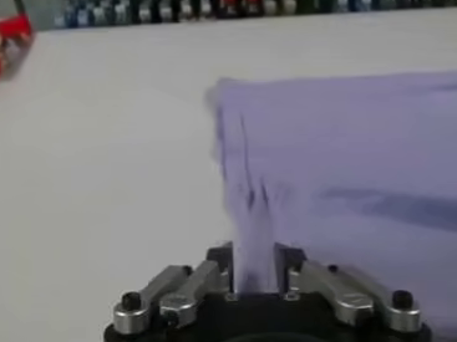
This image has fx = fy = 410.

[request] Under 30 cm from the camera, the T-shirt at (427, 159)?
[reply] No.
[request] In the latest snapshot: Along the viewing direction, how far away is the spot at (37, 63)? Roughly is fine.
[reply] 58 cm.
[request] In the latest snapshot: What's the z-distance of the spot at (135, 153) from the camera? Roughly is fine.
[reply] 41 cm.
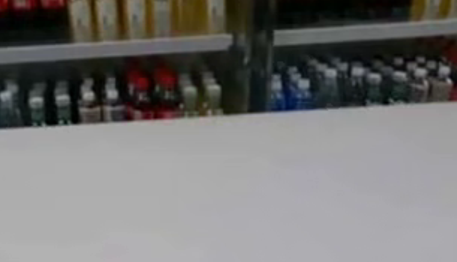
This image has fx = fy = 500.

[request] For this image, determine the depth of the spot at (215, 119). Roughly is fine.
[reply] 62 cm.
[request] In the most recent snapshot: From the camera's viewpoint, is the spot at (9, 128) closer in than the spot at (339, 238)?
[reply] No.
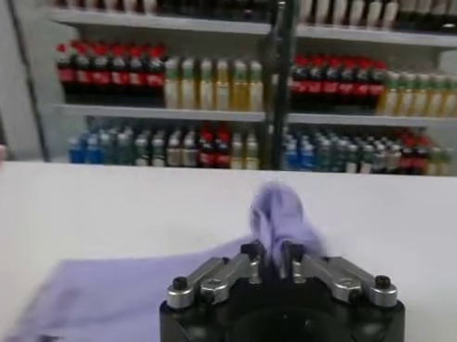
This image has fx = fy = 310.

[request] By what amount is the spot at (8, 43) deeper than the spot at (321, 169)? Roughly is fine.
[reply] 40 cm.
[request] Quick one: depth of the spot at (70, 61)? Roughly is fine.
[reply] 130 cm.
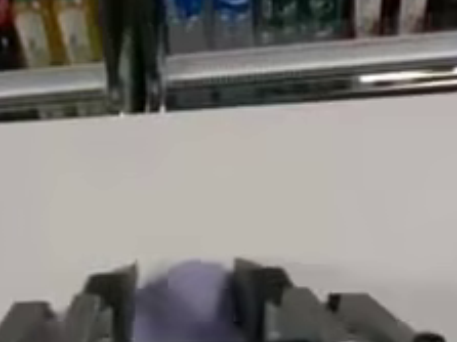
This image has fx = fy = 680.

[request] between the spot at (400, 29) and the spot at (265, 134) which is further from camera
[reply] The spot at (400, 29).
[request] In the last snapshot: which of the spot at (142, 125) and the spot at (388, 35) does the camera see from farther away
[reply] The spot at (388, 35).
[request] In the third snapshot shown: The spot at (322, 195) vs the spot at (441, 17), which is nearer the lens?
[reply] The spot at (322, 195).
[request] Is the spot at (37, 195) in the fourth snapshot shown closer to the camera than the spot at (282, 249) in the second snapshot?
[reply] Yes.
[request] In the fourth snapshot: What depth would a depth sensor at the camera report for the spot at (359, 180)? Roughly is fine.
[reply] 27 cm.
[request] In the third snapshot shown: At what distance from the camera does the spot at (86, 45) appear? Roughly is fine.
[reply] 137 cm.
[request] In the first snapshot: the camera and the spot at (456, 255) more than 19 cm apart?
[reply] Yes.
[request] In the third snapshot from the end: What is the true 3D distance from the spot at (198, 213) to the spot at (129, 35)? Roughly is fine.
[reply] 100 cm.
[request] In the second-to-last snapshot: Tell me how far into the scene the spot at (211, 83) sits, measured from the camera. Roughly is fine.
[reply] 134 cm.
